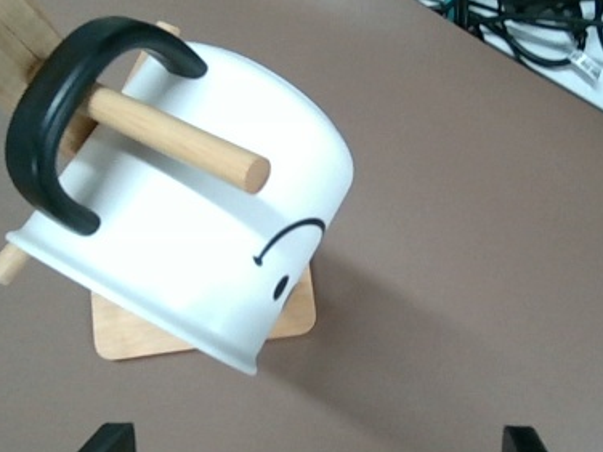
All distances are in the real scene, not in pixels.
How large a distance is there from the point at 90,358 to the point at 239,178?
369mm

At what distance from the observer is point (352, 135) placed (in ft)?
1.621

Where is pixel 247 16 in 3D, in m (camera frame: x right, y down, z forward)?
(-0.043, -0.172, 0.516)

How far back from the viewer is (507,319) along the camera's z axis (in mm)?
463

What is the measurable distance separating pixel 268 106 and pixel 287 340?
0.294 metres

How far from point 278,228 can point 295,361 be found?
0.927 feet

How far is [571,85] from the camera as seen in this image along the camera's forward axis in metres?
0.510

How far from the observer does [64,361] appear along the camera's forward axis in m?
0.469

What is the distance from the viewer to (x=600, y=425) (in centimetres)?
44.6

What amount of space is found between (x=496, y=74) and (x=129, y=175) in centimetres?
39.2

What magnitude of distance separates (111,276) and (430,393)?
331 mm

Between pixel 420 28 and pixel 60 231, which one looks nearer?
pixel 60 231

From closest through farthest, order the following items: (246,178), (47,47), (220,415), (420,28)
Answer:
(246,178), (47,47), (220,415), (420,28)

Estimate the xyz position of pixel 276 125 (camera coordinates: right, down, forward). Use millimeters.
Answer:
(-8, -32, 199)

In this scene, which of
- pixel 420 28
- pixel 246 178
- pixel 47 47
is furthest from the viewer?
pixel 420 28

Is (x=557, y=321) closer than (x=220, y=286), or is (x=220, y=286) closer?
(x=220, y=286)

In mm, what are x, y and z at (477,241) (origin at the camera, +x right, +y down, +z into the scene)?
(137, 12, 475)

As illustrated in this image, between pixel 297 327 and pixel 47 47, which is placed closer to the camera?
pixel 47 47

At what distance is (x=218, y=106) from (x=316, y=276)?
29.1 centimetres

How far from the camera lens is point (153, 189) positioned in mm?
187

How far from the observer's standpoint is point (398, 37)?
1.666ft

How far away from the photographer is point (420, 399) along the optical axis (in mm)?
454

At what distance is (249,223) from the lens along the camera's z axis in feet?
0.631
